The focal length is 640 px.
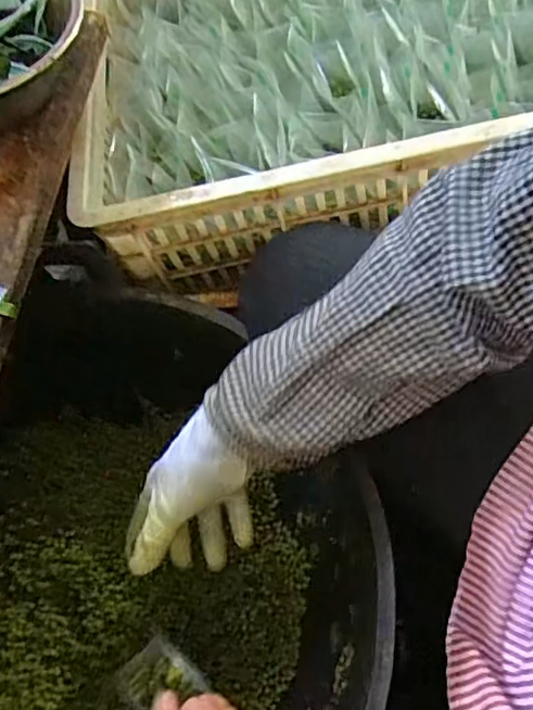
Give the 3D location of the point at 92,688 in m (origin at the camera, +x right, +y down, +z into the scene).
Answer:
(-0.143, 0.278, 0.547)

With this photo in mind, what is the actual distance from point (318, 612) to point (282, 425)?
0.21 metres

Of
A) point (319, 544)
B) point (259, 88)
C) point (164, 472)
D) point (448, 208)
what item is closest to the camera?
point (448, 208)

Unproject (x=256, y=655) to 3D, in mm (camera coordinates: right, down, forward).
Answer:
(-7, 245, 530)

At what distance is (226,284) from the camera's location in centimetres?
62.8

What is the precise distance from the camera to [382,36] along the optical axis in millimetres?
578

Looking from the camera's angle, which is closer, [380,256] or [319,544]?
[380,256]

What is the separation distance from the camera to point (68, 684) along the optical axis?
54.6cm

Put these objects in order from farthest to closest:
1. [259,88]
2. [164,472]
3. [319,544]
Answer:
[259,88], [319,544], [164,472]

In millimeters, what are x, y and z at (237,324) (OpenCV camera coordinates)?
(-23, -25, 523)

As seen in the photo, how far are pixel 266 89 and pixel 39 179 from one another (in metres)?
0.24

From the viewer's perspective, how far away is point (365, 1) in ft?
2.05

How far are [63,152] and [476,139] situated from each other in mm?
306

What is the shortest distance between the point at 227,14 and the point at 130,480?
474 millimetres

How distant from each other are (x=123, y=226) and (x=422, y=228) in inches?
10.63

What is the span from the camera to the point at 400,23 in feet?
1.91

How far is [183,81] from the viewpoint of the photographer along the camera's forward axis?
63.4 centimetres

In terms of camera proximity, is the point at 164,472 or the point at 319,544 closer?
the point at 164,472

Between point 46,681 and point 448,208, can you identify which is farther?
point 46,681

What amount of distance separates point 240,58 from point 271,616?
518 millimetres

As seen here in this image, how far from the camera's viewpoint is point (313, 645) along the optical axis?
0.51 metres

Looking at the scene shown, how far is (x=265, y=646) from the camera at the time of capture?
0.53m

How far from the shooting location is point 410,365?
361 millimetres
